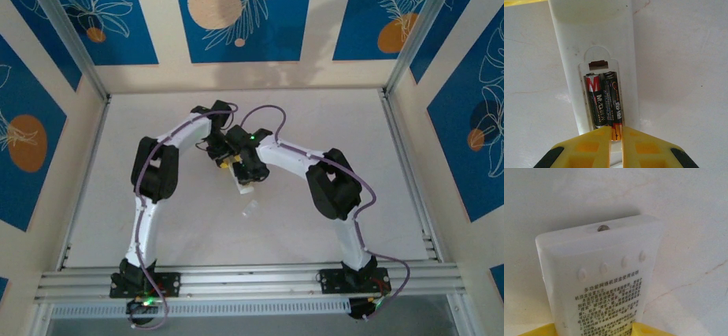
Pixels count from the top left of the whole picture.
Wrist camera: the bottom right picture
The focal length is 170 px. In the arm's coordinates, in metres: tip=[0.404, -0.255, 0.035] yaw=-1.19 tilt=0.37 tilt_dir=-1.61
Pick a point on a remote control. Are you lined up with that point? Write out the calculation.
Remote control: pixel (599, 272)
Spot straight below the gripper: (593, 331)
Gap right in the image ≈ 0.001 m
Gap up in the image ≈ 0.041 m
Image right, in the arm's axes = (cos(yaw), sin(yaw)) = (cos(-1.19), sin(-1.19)) = (0.372, -0.928)
Image up, in the arm's axes = (-sin(yaw), cos(yaw)) = (0.928, 0.372)
Move = gap right · image right + gap up · image up = 0.001 · (0.372, -0.928) + 0.041 · (0.928, 0.372) = (0.038, 0.014) m
Goal = tip + move = (0.404, -0.255) + (0.038, 0.014) = (0.442, -0.241) m
Length of the move = √(0.038² + 0.014²) = 0.040 m
Lined up (within 0.02 m)? 0.040 ≥ 0.02, so no
